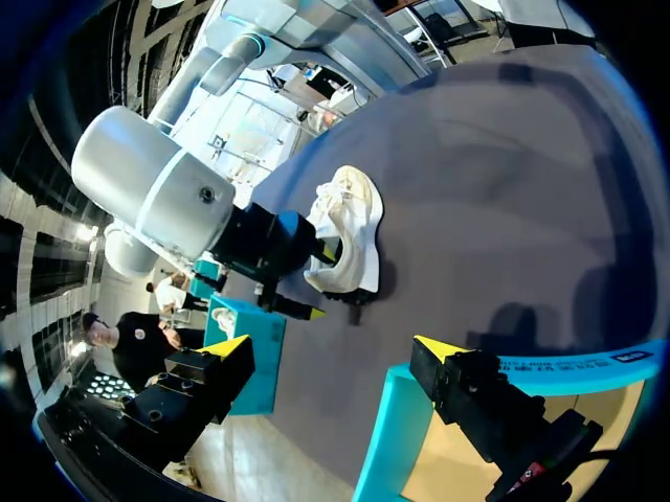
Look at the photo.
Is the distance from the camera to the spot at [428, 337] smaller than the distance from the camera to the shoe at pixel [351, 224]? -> yes
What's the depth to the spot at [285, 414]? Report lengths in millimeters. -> 464
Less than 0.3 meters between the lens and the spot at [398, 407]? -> yes
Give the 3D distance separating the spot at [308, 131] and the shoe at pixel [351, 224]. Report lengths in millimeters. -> 2680
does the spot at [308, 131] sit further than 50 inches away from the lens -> yes
